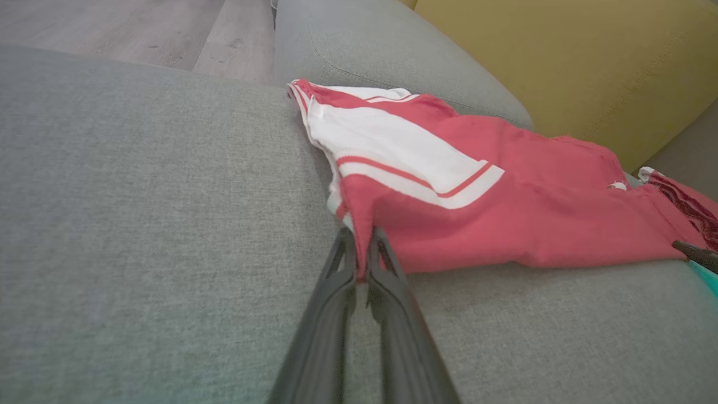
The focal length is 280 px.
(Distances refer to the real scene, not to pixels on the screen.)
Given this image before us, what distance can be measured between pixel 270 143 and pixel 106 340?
128 mm

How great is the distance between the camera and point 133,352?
81 mm

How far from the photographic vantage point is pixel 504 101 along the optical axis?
2.016 ft

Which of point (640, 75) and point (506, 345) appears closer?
point (506, 345)

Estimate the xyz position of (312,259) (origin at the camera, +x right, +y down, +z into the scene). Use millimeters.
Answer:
(-21, 26, 124)

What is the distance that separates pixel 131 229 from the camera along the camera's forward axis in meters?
0.109

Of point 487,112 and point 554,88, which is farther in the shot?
point 554,88

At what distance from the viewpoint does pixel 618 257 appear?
0.203 m

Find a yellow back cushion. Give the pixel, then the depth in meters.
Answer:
(566, 64), 0.645 meters

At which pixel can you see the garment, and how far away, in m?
[509, 213], 0.173 m

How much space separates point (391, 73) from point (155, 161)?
439mm

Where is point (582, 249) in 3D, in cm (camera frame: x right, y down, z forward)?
(15.1, 3.2, 18.3)

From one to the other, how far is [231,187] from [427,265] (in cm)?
10.3

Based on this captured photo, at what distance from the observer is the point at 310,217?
0.464ft

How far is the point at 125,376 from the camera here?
0.251 ft

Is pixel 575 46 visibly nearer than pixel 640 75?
No

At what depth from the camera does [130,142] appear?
14.3cm

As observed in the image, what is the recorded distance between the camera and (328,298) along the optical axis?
0.233 ft

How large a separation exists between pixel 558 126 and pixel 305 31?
60.6 centimetres
